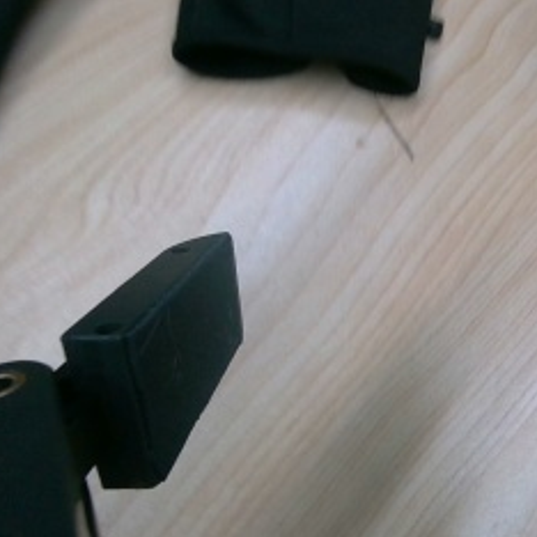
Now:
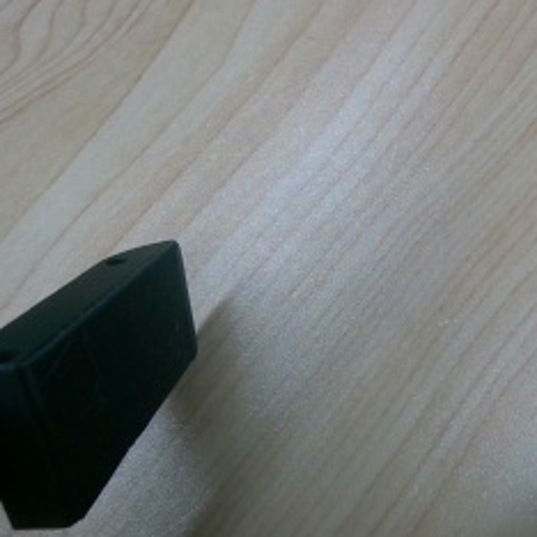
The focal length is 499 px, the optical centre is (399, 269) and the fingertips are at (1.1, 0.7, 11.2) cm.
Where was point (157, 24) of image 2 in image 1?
[197, 206]
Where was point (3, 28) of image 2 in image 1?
[72, 197]
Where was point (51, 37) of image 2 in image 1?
[111, 209]
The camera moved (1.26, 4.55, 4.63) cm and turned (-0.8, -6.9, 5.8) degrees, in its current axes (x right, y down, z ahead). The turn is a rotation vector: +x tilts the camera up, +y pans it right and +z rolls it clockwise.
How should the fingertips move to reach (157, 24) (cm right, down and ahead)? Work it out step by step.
Same point in image 1: (197, 206)
Lens distortion: small
Corrected for the turn = (197, 206) rotated by (0.8, 6.9, -5.8) degrees = (258, 219)
Parallax in y = 219 - 24 = 195 px
Pixels from centre = 219 - 269 = -50 px
Depth = (focal length * move down - pixels from centre * move ahead) / parallax = (499 * 4.55 - (-50) * 4.63) / 195 = (2270.45 - (-231.5)) / 195 = 2501.95 / 195 = 12.8 cm
Right of the camera = (x - centre x) * depth / focal length = (157 - 399) * 12.8 / 499 = -6.2 cm
Down from the camera = (y - centre y) * depth / focal length = (24 - 269) * 12.8 / 499 = -6.3 cm
From the fingertips = (right, down, depth) - fingertips = (-6.2, -6.3, 12.8) - (1.1, 0.7, 11.2) = (-7.3, -7.0, 1.6) cm
Would the fingertips close on that exact spot? no
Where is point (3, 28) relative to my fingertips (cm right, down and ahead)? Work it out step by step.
Same point in image 1: (72, 197)
Lens distortion: small
Corrected for the turn = (72, 197) rotated by (0.8, 6.9, -5.8) degrees = (146, 223)
Parallax in y = 223 - 28 = 195 px
Pixels from centre = 223 - 269 = -46 px
Depth = (focal length * move down - pixels from centre * move ahead) / parallax = (499 * 4.55 - (-46) * 4.63) / 195 = (2270.45 - (-212.98)) / 195 = 2483.43 / 195 = 12.7 cm
Right of the camera = (x - centre x) * depth / focal length = (3 - 399) * 12.7 / 499 = -10.1 cm
Down from the camera = (y - centre y) * depth / focal length = (28 - 269) * 12.7 / 499 = -6.1 cm
From the fingertips = (right, down, depth) - fingertips = (-10.1, -6.1, 12.7) - (1.1, 0.7, 11.2) = (-11.2, -6.8, 1.5) cm
Would the fingertips close on that exact spot? no
